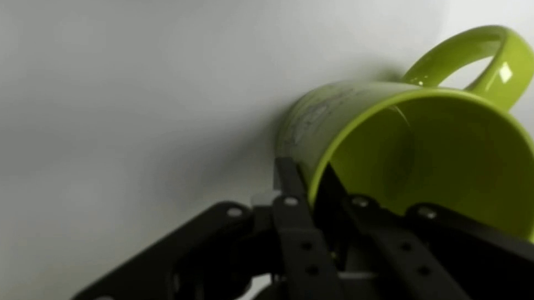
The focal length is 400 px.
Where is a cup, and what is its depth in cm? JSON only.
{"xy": [421, 142], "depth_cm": 21.3}
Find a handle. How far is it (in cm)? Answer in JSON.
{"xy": [485, 41], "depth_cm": 17.2}
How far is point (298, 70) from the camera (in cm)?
22.4
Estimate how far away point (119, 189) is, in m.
0.235
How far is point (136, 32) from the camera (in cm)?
21.8
